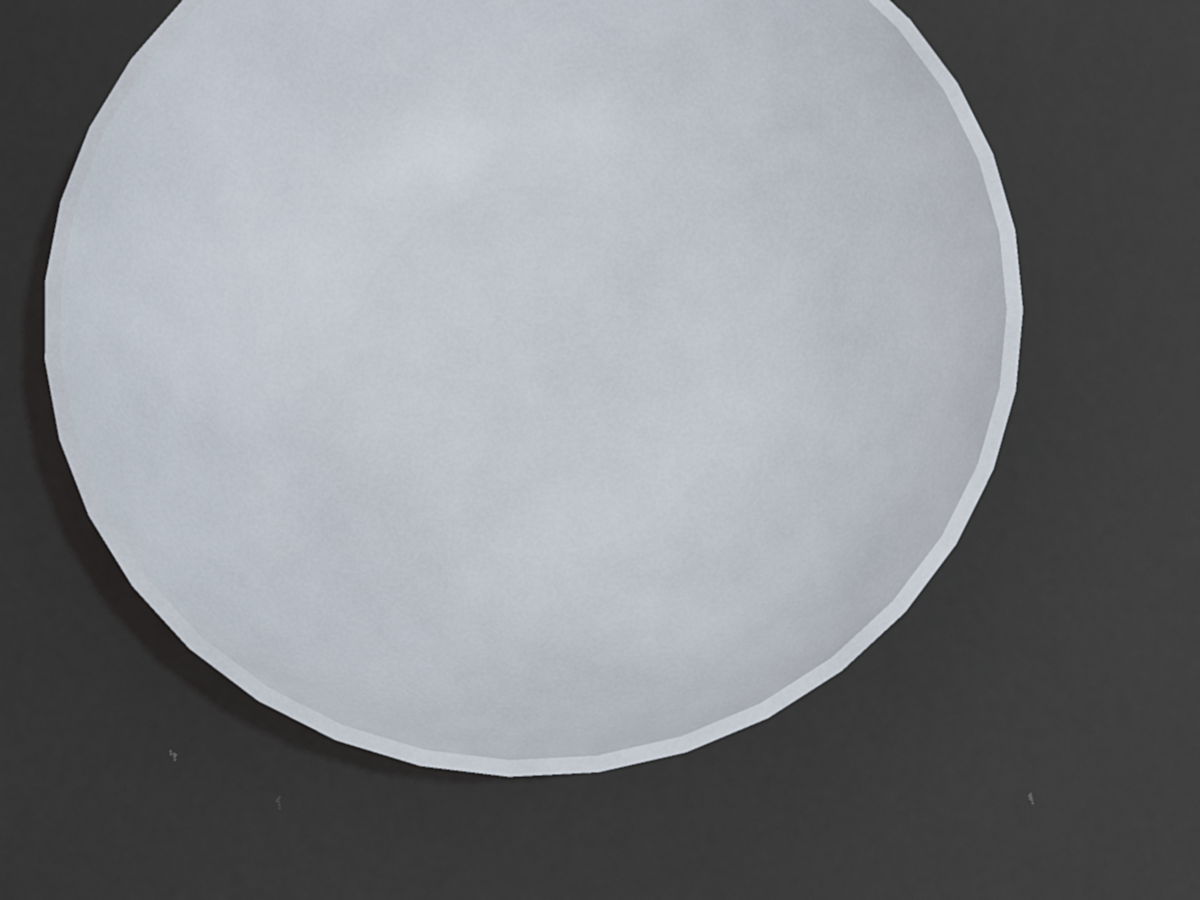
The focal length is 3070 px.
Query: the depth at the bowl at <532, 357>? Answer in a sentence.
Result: The picture puts the bowl at <532, 357> at a depth of 0.626 meters.
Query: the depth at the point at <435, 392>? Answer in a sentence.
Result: Relative to the camera, the point at <435, 392> sits at a depth of 0.624 meters.
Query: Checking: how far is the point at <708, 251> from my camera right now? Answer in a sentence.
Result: From the lens, the point at <708, 251> is about 0.632 meters away.
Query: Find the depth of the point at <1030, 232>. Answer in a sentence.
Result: The estimated depth of the point at <1030, 232> from the camera is 0.637 meters.
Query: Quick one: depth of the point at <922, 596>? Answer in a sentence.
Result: The camera is separated from the point at <922, 596> by 0.614 meters.
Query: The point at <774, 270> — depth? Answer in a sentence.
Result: From the look of it, the point at <774, 270> is 0.629 meters from the camera.
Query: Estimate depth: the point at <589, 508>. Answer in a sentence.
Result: Measured from the camera, the point at <589, 508> is 0.616 meters away.
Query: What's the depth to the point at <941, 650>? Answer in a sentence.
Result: The point at <941, 650> lies at roughly 0.610 meters from the camera.
